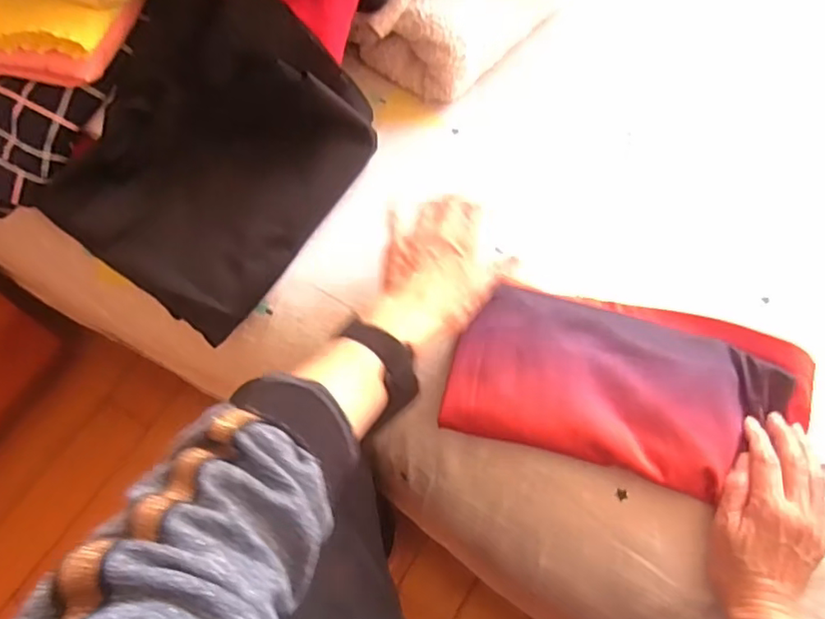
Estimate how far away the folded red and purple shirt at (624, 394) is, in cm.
52.0
